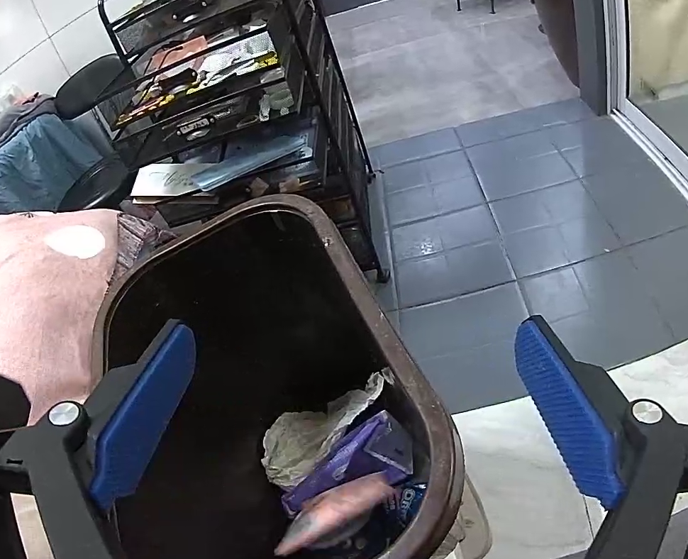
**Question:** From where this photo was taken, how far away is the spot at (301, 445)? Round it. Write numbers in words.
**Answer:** forty-eight centimetres

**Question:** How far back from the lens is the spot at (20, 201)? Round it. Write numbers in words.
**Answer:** ninety-two centimetres

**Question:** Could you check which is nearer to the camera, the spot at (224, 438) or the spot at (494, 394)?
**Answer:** the spot at (224, 438)

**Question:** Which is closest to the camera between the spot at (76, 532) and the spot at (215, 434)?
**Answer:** the spot at (76, 532)

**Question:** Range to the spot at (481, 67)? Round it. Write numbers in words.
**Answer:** two hundred one centimetres

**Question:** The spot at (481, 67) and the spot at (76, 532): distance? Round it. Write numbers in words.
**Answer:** two hundred thirty-nine centimetres

